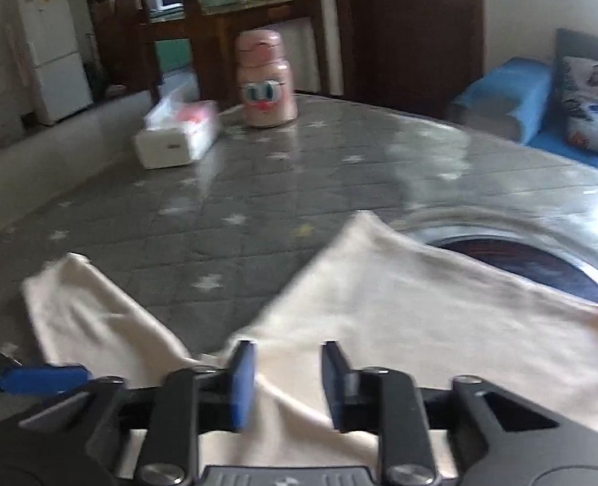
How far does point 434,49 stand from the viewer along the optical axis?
2.04 meters

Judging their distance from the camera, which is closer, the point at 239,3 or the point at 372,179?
the point at 372,179

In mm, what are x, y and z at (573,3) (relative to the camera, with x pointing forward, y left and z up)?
(1332, -1195, 1040)

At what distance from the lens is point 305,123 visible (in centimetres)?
65.2

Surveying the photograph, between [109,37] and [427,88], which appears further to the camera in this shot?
[109,37]

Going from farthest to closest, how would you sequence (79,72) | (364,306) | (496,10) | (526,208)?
(79,72), (496,10), (526,208), (364,306)

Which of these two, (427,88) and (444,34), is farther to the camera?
(427,88)

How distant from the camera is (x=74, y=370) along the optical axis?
222 millimetres

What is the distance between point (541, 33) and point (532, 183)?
5.185 ft

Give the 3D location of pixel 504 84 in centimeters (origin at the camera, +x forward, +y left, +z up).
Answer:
(118.4, -66.2, 51.1)

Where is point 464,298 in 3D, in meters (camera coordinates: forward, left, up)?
(0.313, -0.130, -0.043)

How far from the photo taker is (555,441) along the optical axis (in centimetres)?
5.6

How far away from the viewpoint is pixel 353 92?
240.1 cm

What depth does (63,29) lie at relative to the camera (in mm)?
3173

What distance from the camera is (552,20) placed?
1.44 metres

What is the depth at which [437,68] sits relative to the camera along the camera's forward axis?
2088mm

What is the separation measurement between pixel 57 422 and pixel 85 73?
14.632ft

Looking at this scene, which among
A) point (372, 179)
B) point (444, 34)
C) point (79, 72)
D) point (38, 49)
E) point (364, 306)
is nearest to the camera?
point (364, 306)

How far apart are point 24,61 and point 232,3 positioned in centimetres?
234.9

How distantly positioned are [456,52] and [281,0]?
0.98 m

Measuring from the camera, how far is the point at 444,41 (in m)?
1.98

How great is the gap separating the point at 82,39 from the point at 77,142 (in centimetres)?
160.7

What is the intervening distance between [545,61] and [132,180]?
1810 mm
